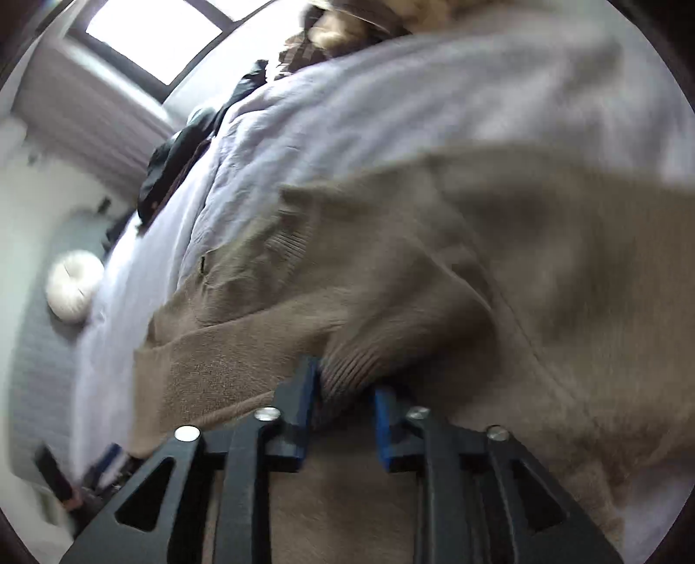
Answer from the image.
the spot at [527, 247] depth estimate - 9.6 centimeters
the spot at [490, 226] depth estimate - 10.9 centimeters
the spot at [306, 365] depth estimate - 10.5 centimeters
the spot at [412, 287] depth estimate - 10.6 centimeters
the spot at [465, 181] depth estimate - 12.0 centimeters
the spot at [555, 316] depth estimate - 8.3 centimeters
